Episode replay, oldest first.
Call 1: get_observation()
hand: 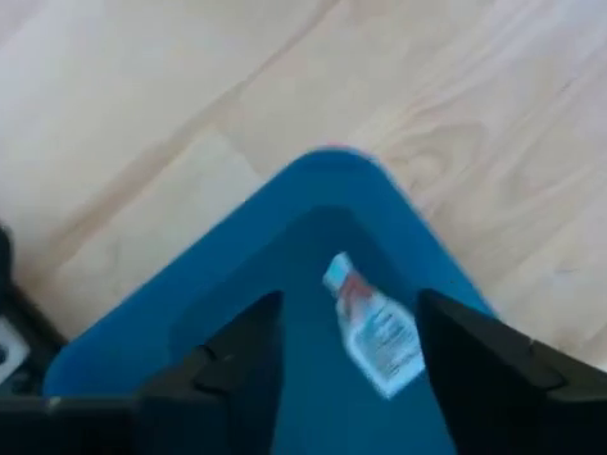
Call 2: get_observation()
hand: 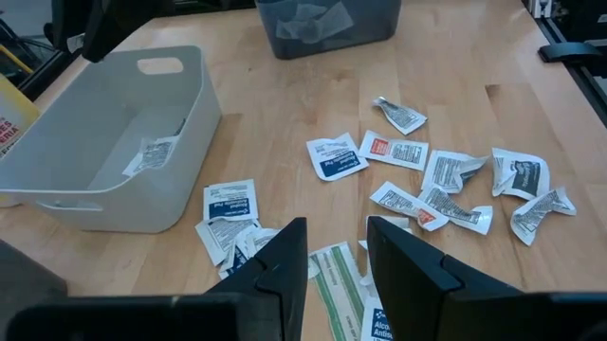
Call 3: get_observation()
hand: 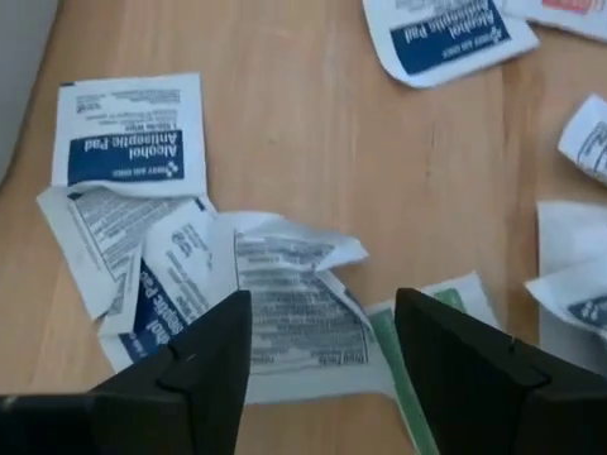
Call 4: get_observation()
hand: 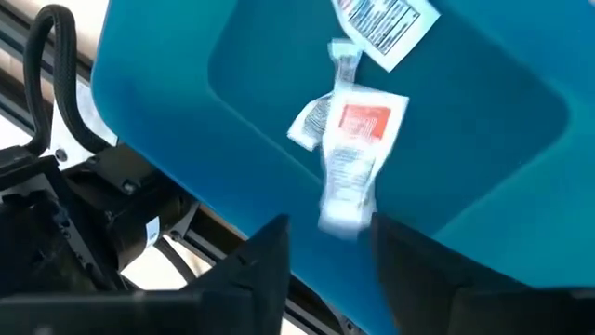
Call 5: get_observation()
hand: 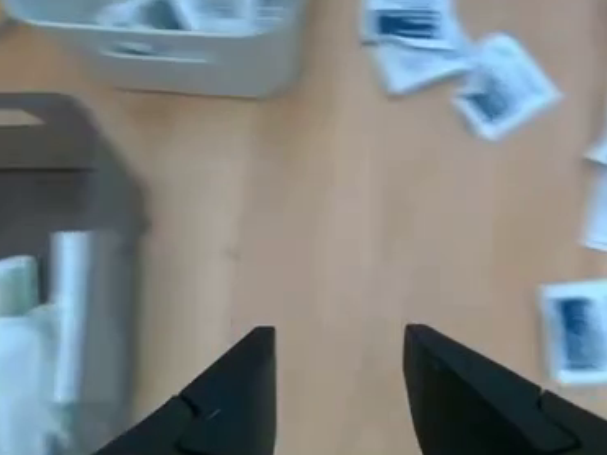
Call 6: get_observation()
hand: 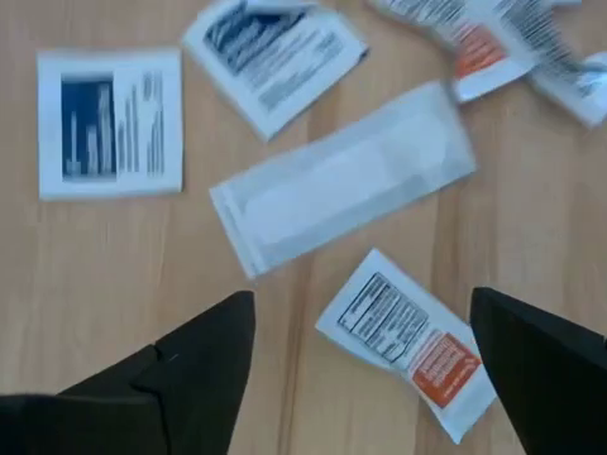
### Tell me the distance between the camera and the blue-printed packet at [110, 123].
14.9cm.

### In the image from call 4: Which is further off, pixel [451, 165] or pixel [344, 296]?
Pixel [451, 165].

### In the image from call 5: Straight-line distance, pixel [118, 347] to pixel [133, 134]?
12.4cm.

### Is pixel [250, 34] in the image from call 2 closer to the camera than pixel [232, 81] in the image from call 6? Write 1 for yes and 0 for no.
0

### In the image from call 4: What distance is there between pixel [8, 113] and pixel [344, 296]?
28.1cm.

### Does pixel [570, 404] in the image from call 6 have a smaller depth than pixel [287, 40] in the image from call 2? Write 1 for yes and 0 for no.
1

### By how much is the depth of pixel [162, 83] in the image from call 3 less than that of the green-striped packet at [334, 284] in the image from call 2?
8.9cm.

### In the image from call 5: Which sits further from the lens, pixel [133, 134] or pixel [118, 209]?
Pixel [133, 134].

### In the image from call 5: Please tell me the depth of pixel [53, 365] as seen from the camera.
27.3cm.

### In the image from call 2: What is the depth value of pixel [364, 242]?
24.4cm.

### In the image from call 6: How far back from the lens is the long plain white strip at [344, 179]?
14.1cm.

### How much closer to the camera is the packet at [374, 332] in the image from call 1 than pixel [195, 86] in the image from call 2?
20.4cm.

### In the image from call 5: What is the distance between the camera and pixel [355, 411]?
27.1cm.

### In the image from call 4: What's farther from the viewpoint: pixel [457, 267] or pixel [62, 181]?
Pixel [62, 181].

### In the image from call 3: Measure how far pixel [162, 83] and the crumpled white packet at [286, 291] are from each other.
8.8cm.

